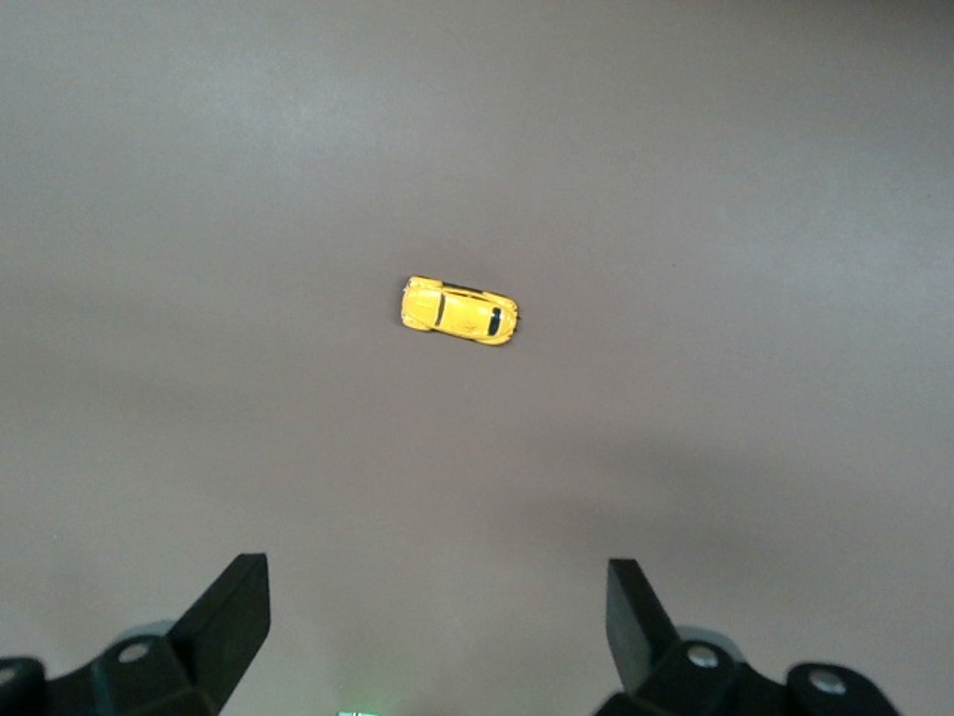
In this image, is the yellow beetle car narrower than 8 cm? Reply YES or NO.
YES.
Measure the yellow beetle car for me, longest side. I need it in cm. Roughly is fine. Answer in a sentence.
It's about 10 cm long.
